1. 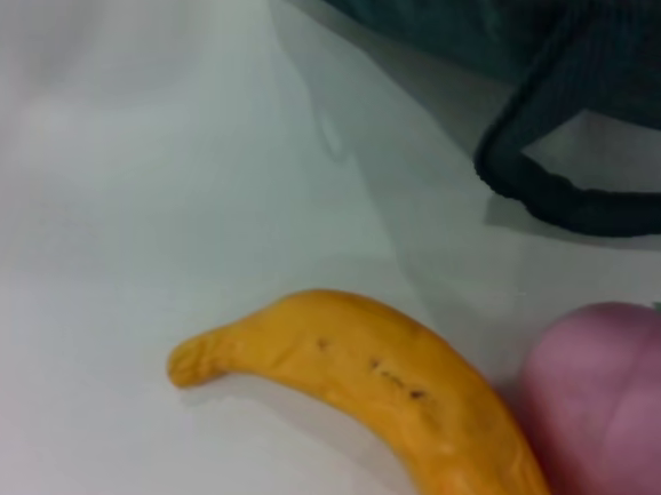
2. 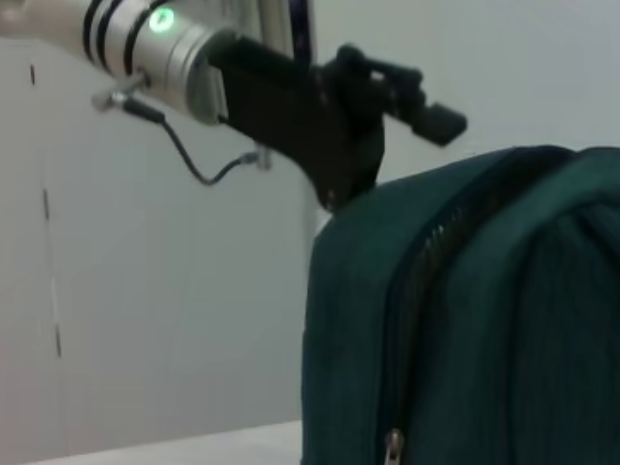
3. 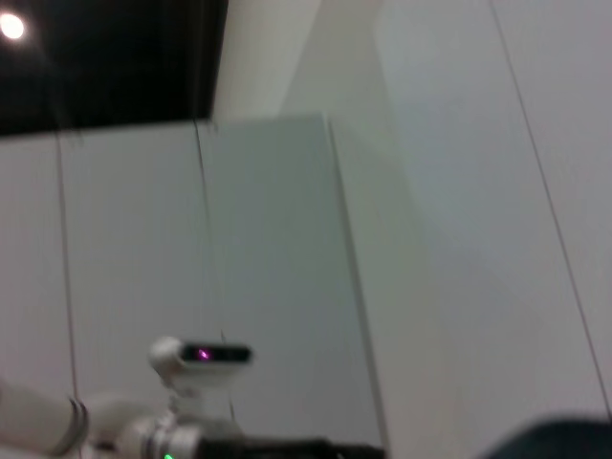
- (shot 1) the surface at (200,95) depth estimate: 0.27 meters
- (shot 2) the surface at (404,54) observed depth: 1.08 meters
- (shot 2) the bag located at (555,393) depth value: 0.36 meters
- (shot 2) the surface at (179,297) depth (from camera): 1.39 meters
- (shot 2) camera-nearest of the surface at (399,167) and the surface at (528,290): The surface at (528,290)
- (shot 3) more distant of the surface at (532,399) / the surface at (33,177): The surface at (33,177)
